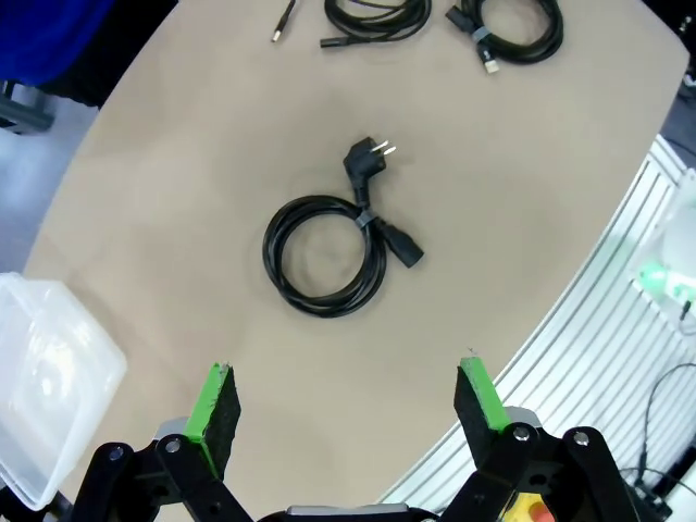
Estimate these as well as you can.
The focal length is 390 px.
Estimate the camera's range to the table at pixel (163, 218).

16.9 inches

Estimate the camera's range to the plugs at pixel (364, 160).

14.7 inches

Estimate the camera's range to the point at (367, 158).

14.7 inches

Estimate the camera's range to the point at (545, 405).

21.8 inches

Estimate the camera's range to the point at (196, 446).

3.8 inches

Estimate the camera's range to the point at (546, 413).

21.8 inches

